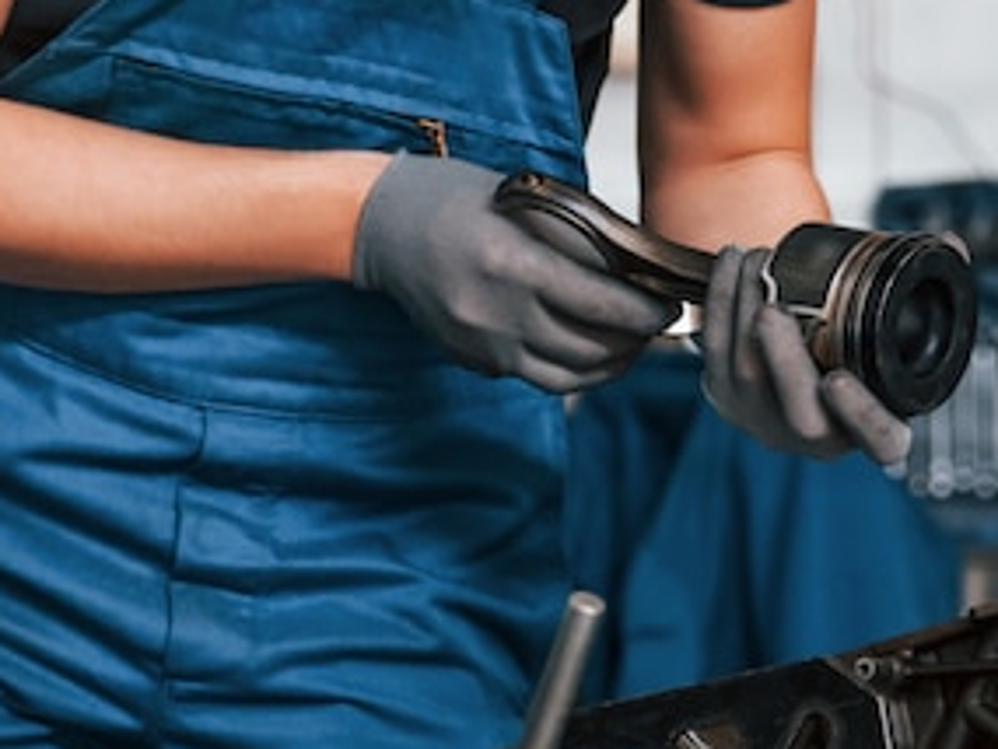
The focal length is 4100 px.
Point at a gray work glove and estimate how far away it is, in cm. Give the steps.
Pixel: (499, 281)
Edge pixels: (365, 201), (635, 358)
Span in the image = sqrt((635 - 365)^2 + (358 - 201)^2) = 312 px
Actual span ≈ 14.5 cm
Depth = focal length * actual span / span in the image = 4100 * 14.5 / 312 = 190.5 cm
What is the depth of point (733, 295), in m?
1.838
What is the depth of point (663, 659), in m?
2.988
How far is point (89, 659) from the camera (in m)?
1.987
